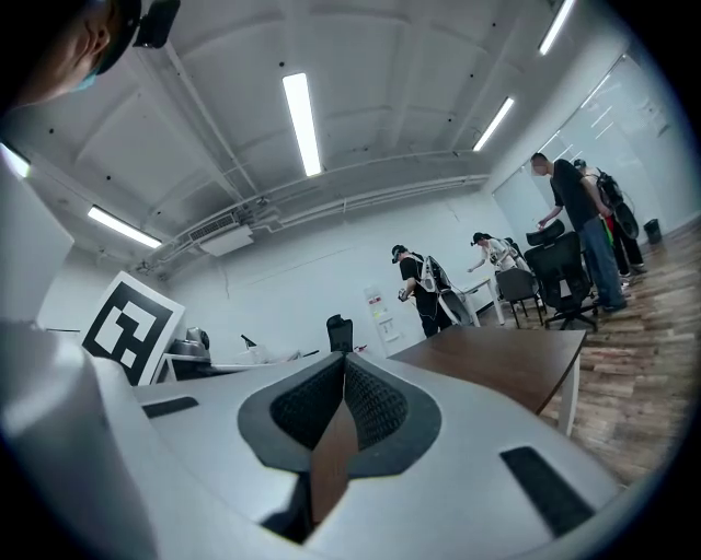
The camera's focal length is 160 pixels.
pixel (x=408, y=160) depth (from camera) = 9.7 ft.
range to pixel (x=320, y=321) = 8.8 ft.
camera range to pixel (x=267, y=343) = 8.4 ft.
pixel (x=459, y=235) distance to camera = 10.2 ft.
